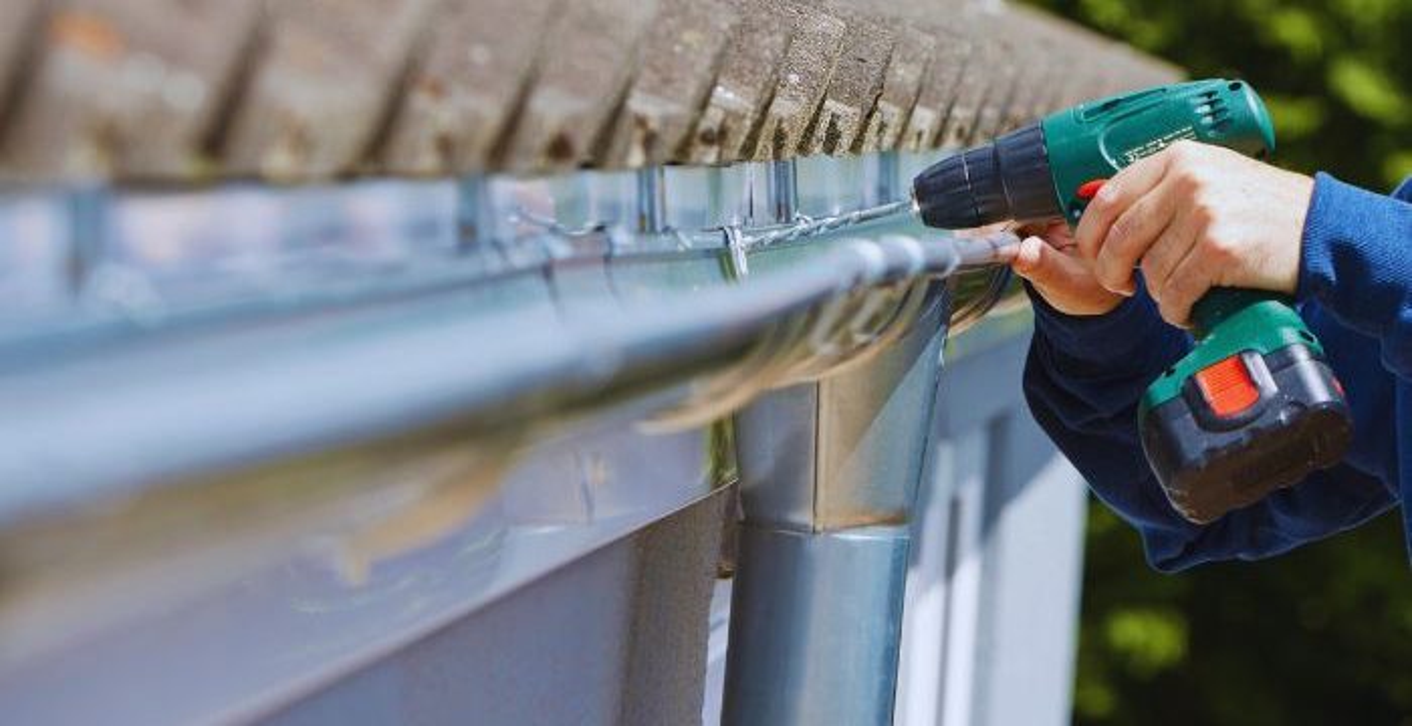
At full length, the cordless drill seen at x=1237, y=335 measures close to 0.2 m.
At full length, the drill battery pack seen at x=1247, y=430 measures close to 0.1 m.
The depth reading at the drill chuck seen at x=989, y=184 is 1.5 m.
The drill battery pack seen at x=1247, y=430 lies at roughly 1.4 m from the camera.
